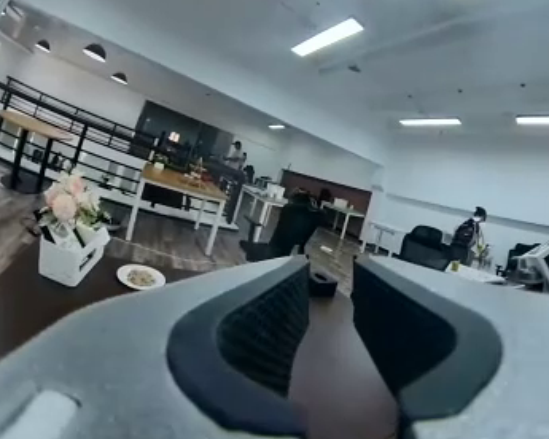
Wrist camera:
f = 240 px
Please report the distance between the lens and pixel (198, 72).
3.31 m
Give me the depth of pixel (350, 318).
0.93 m
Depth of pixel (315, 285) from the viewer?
1.05 m
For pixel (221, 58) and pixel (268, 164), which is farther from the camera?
pixel (268, 164)
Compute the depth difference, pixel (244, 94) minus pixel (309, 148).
-3.18 m
